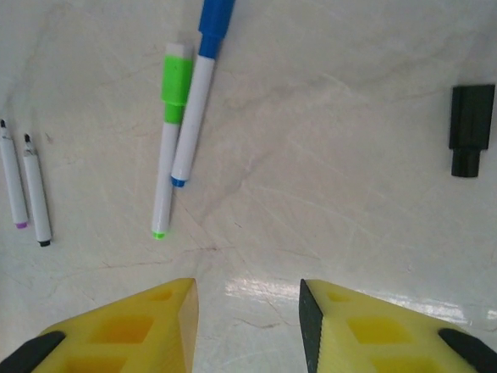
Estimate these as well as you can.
**Along the line the hand is pointing, how far ahead of the fingertips does the green cap located at <175, 80> lie? No need to be exact.**
11 centimetres.

**fingers to the black cap located at <472, 101> how far
No need to be exact.**
11 centimetres.

**In the camera on the hand, the green cap located at <175, 80> is how much up or down from the gripper center line? No need to be exact.**
4 centimetres up.

**Give the lateral move that would center the gripper on the green cap located at <175, 80>. No need to be exact.**
4 centimetres to the left.

